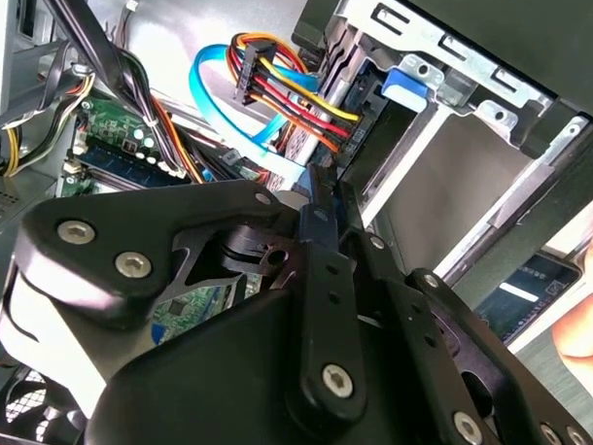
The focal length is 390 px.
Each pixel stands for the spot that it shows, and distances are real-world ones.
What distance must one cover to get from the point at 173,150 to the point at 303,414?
0.228 metres

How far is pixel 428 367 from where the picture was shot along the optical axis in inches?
2.98

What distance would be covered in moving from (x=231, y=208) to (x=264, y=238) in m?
0.014

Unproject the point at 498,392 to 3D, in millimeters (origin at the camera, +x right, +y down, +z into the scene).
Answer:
(48, 40, 91)

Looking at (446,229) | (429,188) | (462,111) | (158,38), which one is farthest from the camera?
(158,38)

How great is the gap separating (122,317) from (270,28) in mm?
259

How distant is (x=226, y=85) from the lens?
11.72 inches

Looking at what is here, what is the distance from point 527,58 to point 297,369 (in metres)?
0.121

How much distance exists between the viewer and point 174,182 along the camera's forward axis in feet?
1.034

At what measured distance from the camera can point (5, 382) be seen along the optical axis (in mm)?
324

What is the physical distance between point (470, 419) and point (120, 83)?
0.746ft

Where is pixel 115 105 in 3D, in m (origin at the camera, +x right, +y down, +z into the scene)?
(-0.142, -0.092, 0.298)

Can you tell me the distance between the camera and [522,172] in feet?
0.507

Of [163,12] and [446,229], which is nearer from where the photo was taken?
[446,229]

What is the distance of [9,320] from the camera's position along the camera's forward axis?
0.254 feet

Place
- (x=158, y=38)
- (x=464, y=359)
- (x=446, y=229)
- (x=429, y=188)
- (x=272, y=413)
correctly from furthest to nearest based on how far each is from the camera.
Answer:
(x=158, y=38) → (x=429, y=188) → (x=446, y=229) → (x=464, y=359) → (x=272, y=413)

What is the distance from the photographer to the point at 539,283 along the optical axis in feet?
1.262

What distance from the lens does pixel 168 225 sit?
8.5cm

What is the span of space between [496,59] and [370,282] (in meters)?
0.085

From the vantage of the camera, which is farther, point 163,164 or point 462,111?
point 163,164

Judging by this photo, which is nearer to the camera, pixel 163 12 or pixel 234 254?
pixel 234 254

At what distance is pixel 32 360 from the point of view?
78 mm

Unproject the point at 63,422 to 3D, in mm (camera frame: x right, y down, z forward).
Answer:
(-191, 164, 315)
